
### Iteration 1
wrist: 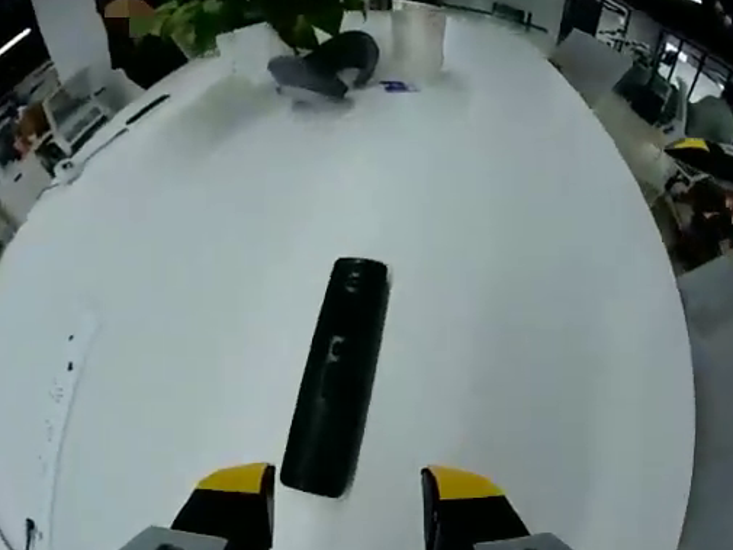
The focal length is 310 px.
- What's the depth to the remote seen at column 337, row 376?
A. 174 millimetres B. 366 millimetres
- A
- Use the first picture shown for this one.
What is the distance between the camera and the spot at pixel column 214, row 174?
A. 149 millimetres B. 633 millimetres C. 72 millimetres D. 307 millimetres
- D

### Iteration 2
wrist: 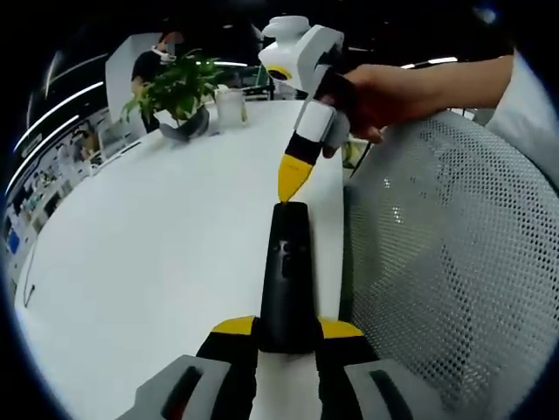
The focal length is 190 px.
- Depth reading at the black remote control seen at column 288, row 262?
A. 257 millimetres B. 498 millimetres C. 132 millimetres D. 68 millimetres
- C
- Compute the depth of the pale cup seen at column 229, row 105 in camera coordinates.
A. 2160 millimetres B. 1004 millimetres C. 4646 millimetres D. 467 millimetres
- D
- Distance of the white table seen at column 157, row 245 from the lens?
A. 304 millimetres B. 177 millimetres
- B
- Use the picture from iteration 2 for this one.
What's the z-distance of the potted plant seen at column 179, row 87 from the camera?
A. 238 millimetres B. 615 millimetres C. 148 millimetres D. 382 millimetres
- D

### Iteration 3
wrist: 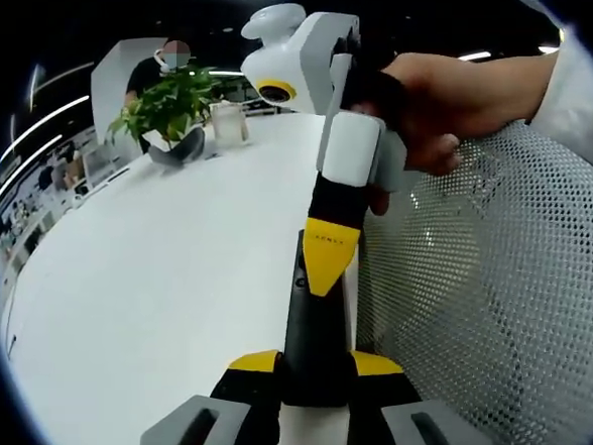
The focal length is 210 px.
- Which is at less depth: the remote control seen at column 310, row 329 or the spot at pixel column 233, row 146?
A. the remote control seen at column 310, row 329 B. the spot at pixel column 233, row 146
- A
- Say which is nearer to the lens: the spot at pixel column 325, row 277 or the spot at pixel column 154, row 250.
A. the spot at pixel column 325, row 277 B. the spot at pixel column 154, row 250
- A
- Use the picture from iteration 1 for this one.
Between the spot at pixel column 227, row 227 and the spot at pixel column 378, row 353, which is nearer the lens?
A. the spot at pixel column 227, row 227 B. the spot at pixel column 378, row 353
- B
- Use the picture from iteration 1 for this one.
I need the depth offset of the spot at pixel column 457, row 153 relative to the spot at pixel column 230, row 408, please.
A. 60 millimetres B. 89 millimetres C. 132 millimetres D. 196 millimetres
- C
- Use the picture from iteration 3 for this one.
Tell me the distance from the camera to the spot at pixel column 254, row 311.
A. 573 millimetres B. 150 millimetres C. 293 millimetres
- B
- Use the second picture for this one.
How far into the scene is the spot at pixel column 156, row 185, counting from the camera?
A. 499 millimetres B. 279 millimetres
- B
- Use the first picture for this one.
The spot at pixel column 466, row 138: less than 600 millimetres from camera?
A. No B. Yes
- B
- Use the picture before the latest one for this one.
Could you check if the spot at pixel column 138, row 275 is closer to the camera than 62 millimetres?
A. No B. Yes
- A
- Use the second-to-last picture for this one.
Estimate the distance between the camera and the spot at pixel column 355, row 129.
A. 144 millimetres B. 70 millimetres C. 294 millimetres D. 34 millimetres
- A
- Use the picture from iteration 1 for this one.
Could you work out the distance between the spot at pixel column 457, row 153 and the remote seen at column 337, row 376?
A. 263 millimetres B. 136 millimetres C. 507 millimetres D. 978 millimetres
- A
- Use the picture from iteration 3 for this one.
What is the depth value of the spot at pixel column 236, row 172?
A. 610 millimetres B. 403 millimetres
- B
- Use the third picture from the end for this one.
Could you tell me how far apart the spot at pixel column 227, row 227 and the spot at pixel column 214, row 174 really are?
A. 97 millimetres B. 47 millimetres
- A
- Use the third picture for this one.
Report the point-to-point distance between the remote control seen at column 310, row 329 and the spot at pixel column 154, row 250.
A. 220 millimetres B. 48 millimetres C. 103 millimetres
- A
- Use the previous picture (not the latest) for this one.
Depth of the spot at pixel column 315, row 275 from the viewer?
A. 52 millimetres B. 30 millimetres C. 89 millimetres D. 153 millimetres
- D
